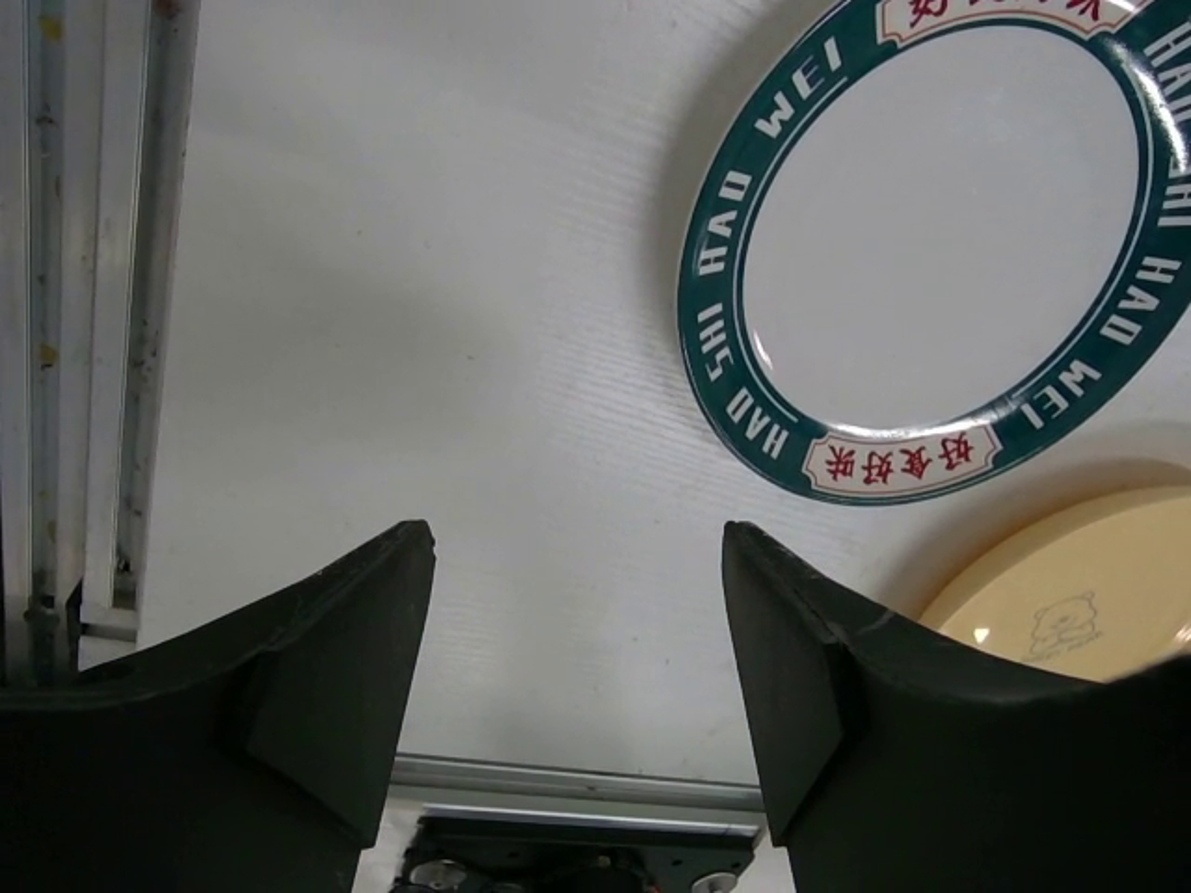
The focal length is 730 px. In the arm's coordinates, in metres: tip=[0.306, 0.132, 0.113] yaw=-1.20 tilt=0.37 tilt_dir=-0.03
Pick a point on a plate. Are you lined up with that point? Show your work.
Plate: pixel (936, 252)
Spot straight below the gripper: (535, 345)
Offset right in the picture: about 0.130 m
Offset up in the picture: about 0.025 m
Picture right, in the arm's axes = (cos(yaw), sin(yaw)) = (cos(-1.20), sin(-1.20)) = (0.362, -0.932)
Picture up, in the arm's axes = (-sin(yaw), cos(yaw)) = (0.932, 0.362)
Move = offset right * picture right + offset up * picture up = 0.130 * (0.362, -0.932) + 0.025 * (0.932, 0.362) = (0.070, -0.112) m
Target = tip + move = (0.306, 0.132) + (0.070, -0.112) = (0.376, 0.020) m
Length of the move = sqrt(0.070^2 + (-0.112)^2) = 0.132 m
Lined up (within 0.02 m)? 0.132 >= 0.02, so no
